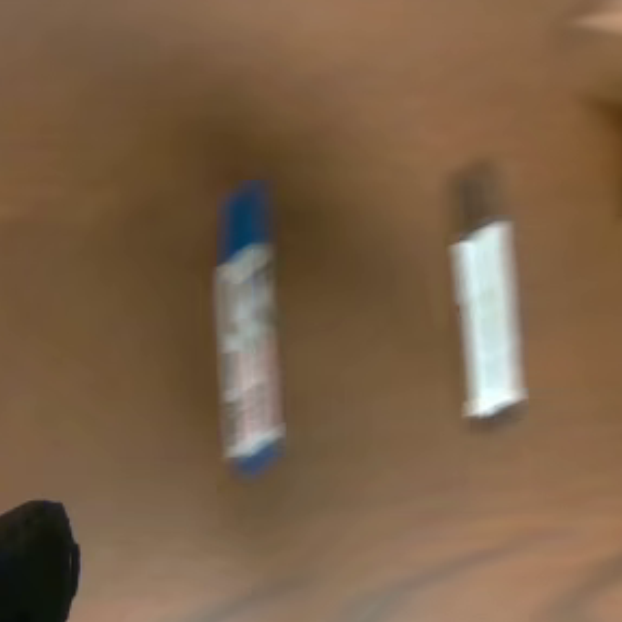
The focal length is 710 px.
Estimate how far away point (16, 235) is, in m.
0.345
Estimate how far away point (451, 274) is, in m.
0.372
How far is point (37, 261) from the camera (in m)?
0.343
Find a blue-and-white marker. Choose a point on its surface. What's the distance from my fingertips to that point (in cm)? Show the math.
Where the fingertips would meet: pixel (389, 543), depth ≈ 9.5 cm
Blue-and-white marker: pixel (252, 421), depth ≈ 33.3 cm
Forward = object depth − fingertip depth = 33.3 − 9.5 = 23.8 cm
Right of the fingertips ≈ -6.7 cm
Down from the fingertips ≈ 2.6 cm
Straight-line distance = √(forward² + right² + down²) = √(23.8² + (-6.7)² + 2.6²) = 24.9 cm
